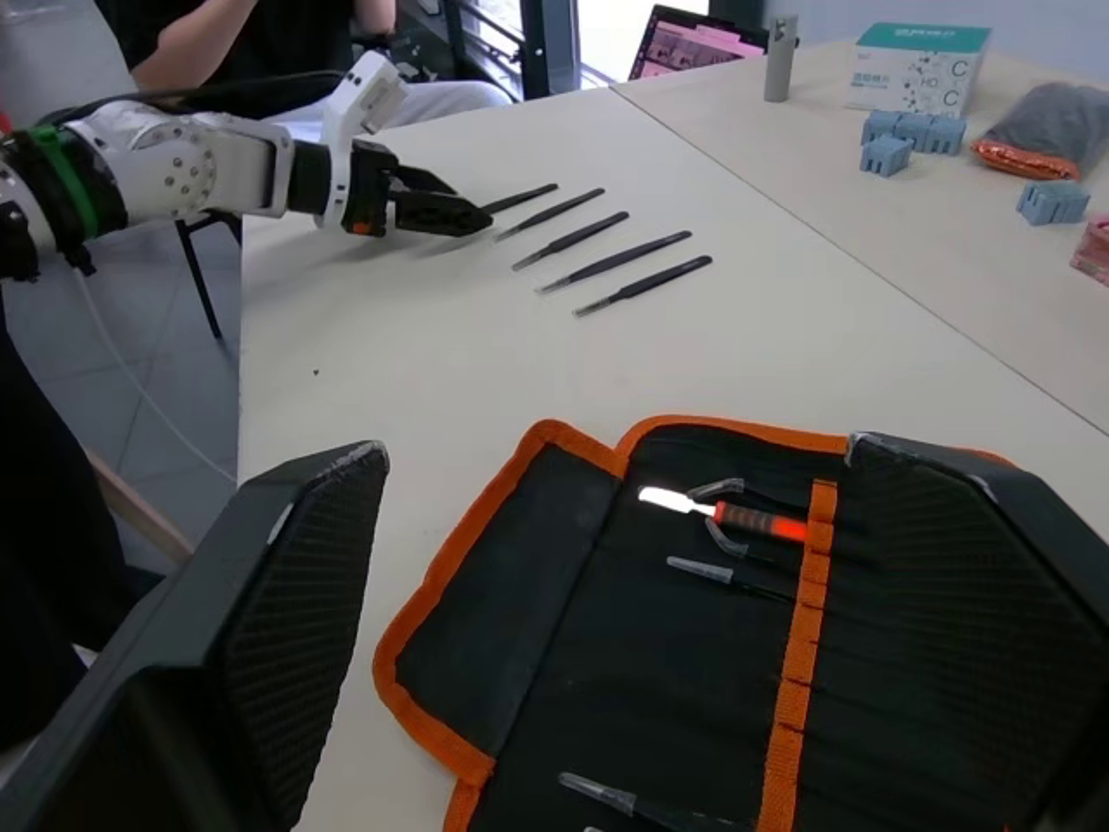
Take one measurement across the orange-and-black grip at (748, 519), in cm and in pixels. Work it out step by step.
Real span ≈ 3.3 cm
Endpoints: (716, 512), (804, 533)
Span in the image = √((804 - 716)² + (533 - 512)²) = 90 px
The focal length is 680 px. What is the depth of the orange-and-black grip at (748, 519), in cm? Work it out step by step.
Distance from the camera = focal length · real span / span in the image = 680 · 3.3 / 90 = 24.9 cm
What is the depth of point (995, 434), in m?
0.296
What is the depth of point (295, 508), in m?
0.071
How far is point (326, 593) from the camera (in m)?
0.078
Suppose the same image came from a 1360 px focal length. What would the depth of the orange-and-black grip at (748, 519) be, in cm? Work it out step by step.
Distance from the camera = focal length · real span / span in the image = 1360 · 3.3 / 90 = 49.9 cm
